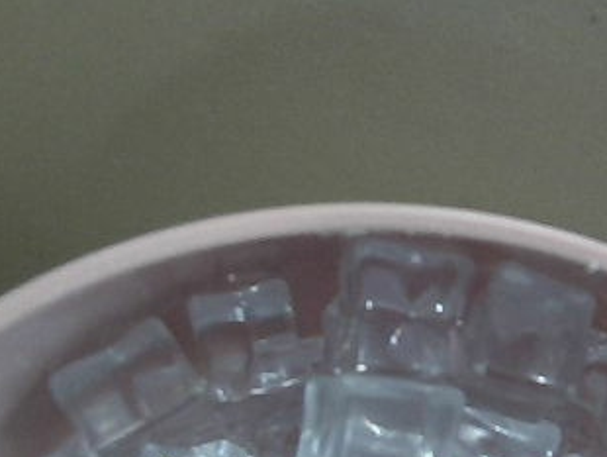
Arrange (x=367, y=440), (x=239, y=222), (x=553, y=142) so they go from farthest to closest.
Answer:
(x=553, y=142) → (x=367, y=440) → (x=239, y=222)

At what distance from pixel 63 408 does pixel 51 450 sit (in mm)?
13

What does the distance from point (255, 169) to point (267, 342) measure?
0.054m

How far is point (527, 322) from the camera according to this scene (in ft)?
0.530

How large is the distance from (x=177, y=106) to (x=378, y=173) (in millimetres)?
50

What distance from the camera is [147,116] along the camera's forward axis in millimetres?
222

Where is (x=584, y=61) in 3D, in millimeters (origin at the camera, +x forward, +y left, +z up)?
(209, -66, 39)

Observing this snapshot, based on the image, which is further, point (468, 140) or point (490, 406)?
point (468, 140)

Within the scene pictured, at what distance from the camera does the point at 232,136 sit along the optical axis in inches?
8.69

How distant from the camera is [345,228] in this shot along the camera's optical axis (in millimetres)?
121

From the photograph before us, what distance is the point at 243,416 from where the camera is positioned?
18.3 cm

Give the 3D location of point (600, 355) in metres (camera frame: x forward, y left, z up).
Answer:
(0.165, -0.056, -0.024)

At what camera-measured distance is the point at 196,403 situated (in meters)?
0.181

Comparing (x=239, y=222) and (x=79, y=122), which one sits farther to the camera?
(x=79, y=122)

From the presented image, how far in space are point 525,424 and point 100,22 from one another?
13.3cm

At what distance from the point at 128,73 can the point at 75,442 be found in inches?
3.41

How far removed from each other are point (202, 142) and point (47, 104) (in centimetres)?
3.7

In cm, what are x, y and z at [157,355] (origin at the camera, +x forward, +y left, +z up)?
(18.0, 2.8, -2.5)

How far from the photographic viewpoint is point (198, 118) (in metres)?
0.221

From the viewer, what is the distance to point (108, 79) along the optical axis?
0.222 meters

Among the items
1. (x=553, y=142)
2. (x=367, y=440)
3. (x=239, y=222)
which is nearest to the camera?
(x=239, y=222)

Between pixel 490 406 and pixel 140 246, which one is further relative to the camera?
pixel 490 406

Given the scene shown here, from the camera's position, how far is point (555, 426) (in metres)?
0.172
